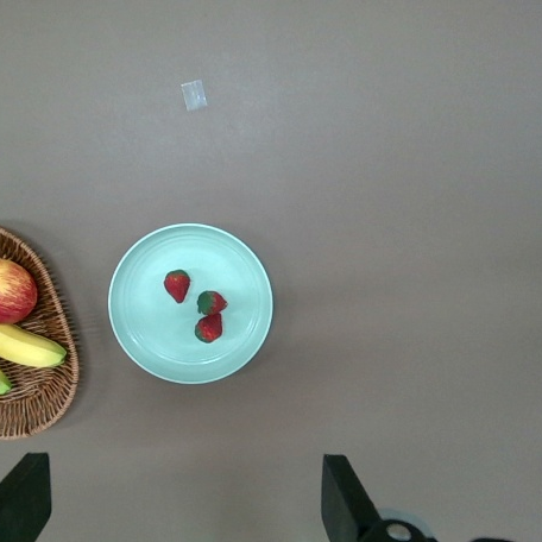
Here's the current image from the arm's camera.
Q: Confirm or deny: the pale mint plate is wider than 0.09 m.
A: yep
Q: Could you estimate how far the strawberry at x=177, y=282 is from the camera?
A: 0.541 m
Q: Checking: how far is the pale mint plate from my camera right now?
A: 0.582 m
